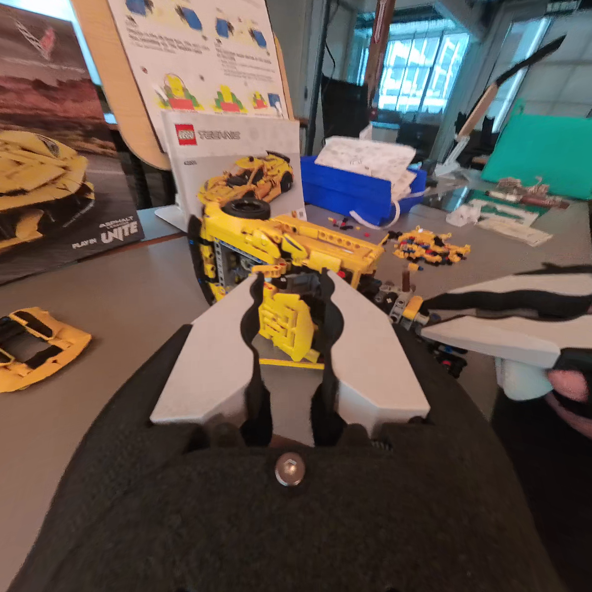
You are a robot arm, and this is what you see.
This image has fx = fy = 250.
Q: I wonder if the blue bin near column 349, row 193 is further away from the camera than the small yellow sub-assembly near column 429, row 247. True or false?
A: true
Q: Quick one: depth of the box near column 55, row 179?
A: About 31.3 cm.
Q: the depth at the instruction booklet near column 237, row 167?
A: I'd say 41.6 cm.
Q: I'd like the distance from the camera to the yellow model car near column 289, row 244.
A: The camera is 19.1 cm from the yellow model car near column 289, row 244.
